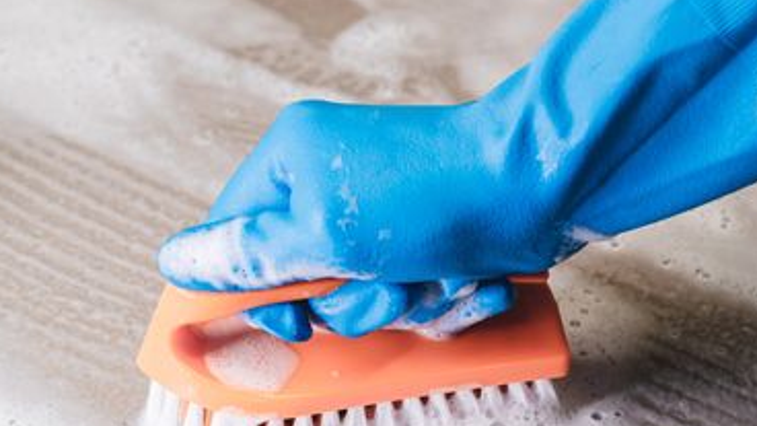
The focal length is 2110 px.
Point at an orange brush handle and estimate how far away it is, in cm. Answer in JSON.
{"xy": [276, 295], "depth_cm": 69.8}
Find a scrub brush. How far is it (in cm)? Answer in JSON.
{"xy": [344, 375], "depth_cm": 73.8}
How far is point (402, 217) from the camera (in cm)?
67.4
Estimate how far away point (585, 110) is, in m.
0.659
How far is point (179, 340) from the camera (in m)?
0.732
